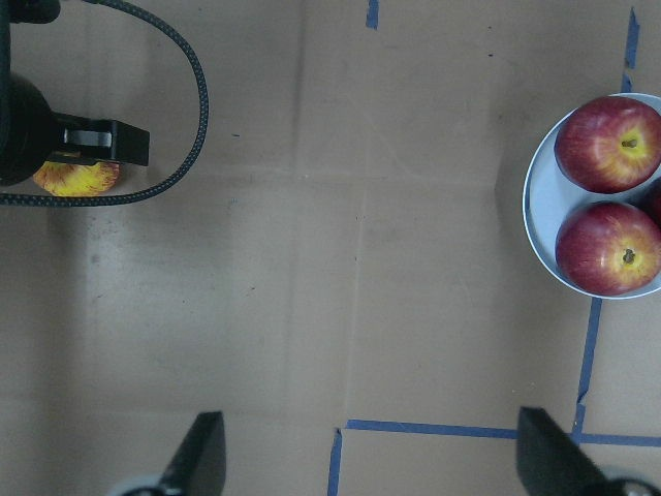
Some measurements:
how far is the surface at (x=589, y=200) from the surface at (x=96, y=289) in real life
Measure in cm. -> 46.5
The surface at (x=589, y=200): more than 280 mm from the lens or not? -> Yes.
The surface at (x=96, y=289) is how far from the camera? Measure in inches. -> 17.7
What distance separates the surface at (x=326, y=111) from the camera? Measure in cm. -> 43.3
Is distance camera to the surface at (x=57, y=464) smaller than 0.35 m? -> No.
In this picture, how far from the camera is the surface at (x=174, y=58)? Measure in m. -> 0.425
